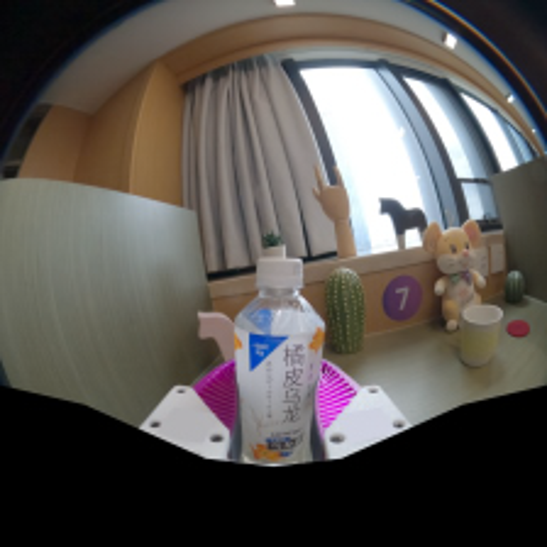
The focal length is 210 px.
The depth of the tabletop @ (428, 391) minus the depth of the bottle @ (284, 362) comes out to 12 centimetres.
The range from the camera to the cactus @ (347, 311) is 41 centimetres.
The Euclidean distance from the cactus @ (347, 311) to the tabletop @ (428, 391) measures 24 centimetres.
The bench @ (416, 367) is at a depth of 29 centimetres.
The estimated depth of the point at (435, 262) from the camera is 43 centimetres.
